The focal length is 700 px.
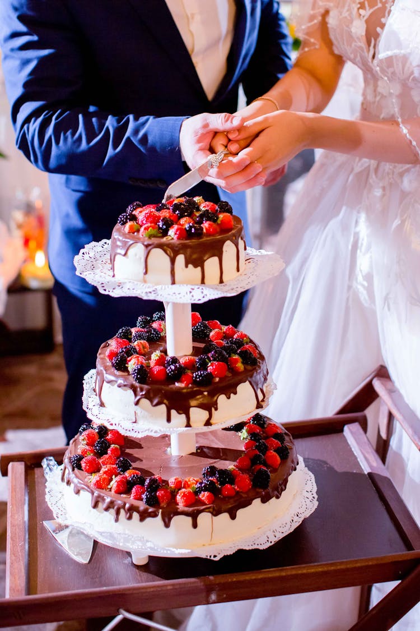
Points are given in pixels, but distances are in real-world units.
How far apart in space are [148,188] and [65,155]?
0.90 ft

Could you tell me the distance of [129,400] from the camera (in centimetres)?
127

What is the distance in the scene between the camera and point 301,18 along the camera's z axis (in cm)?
203

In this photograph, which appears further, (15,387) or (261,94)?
(15,387)

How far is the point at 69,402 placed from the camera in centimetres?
202

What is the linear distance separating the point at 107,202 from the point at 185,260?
753 millimetres

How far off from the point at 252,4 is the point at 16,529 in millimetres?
1476

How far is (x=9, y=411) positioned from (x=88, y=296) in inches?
66.0

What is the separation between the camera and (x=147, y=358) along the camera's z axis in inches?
52.8

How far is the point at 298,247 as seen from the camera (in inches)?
79.8

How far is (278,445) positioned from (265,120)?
68 cm

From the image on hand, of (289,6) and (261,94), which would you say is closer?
(261,94)

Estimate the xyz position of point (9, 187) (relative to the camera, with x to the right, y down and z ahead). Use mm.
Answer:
(-1126, -718, 3957)

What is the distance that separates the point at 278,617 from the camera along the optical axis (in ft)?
5.87

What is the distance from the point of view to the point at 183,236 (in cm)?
120

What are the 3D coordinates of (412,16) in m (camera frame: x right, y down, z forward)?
(0.48, -0.72, 1.69)

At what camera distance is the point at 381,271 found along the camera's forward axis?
1.81m

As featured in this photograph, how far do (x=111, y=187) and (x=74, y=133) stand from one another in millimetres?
233

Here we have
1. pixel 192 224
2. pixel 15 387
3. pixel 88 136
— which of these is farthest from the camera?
pixel 15 387

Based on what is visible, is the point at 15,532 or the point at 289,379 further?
the point at 289,379

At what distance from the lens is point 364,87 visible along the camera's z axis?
1.98 meters

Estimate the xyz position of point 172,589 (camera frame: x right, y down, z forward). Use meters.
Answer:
(-0.06, 0.47, 1.22)

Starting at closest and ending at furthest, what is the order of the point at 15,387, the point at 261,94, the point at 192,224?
the point at 192,224, the point at 261,94, the point at 15,387
